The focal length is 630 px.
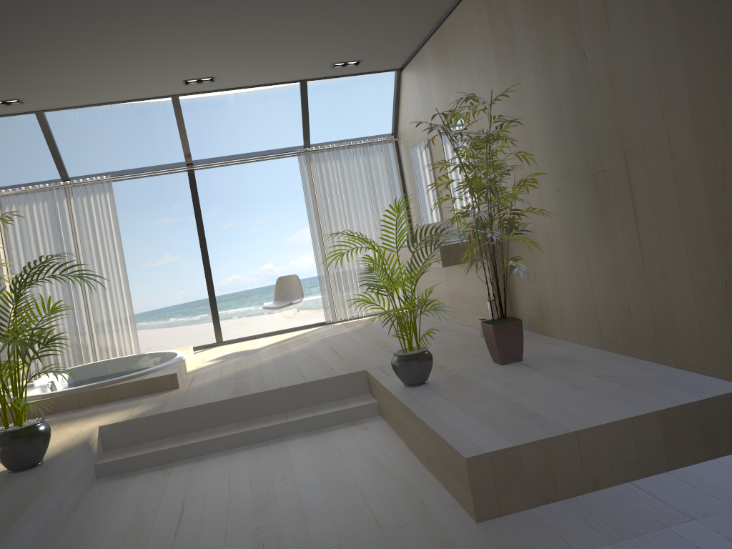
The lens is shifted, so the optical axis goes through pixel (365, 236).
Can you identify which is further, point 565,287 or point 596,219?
point 565,287

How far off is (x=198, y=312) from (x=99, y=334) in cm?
1035

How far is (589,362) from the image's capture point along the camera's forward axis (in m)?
3.69

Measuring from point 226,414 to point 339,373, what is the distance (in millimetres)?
837

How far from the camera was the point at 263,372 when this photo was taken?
5161 mm

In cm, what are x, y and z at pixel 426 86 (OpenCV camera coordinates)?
(61, -151, 639)

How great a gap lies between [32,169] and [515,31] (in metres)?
14.4

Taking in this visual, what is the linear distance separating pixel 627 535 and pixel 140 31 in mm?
4466

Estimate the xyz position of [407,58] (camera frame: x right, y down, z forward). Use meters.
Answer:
(0.44, -1.90, 6.74)

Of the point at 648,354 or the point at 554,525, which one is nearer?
the point at 554,525

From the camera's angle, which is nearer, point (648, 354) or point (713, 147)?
point (713, 147)

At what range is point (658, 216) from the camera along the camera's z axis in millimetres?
3228

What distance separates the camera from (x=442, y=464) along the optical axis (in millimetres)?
2900

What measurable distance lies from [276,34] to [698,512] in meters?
4.51

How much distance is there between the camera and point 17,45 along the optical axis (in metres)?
4.63

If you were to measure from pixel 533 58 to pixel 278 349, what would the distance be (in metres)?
3.64

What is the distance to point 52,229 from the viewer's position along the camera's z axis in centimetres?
689

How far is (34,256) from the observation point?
6.82 m

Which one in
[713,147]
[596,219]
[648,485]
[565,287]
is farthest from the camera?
[565,287]

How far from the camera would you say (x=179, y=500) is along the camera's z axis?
334cm

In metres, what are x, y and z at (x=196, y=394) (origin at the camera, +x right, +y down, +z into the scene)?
(-1.25, 1.17, 4.69)

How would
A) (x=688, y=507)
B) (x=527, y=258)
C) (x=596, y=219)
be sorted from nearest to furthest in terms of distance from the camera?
1. (x=688, y=507)
2. (x=596, y=219)
3. (x=527, y=258)

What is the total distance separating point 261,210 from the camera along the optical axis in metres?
17.6
